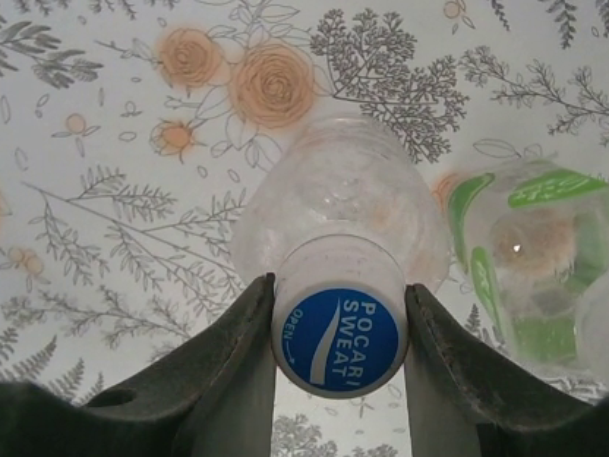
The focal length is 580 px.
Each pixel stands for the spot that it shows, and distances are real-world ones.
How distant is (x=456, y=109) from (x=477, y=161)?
1.09 inches

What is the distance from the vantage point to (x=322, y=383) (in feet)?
0.412

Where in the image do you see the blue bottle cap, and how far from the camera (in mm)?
[340, 340], 123 mm

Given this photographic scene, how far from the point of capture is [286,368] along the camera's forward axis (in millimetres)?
126

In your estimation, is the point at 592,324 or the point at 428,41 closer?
the point at 592,324

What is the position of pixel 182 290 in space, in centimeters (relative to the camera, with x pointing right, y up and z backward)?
(-6.3, -3.2, -30.3)

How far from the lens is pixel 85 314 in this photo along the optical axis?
31.1cm

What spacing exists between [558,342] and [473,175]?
0.125 metres

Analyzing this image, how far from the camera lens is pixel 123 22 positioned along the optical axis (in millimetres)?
275

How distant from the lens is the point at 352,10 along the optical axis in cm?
26.4

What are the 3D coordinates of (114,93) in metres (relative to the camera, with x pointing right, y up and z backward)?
(-0.091, 0.065, -0.283)

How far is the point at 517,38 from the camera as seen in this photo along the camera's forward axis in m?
0.260

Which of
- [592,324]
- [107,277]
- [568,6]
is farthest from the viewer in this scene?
[107,277]

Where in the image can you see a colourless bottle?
[340,213]

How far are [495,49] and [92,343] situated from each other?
25.3 cm

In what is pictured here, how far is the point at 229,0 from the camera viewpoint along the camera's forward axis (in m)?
0.268

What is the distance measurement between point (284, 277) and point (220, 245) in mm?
169

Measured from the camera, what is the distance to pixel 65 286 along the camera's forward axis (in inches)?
12.15

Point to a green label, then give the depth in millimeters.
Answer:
(555, 186), 193 millimeters

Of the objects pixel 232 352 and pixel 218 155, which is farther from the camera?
pixel 218 155
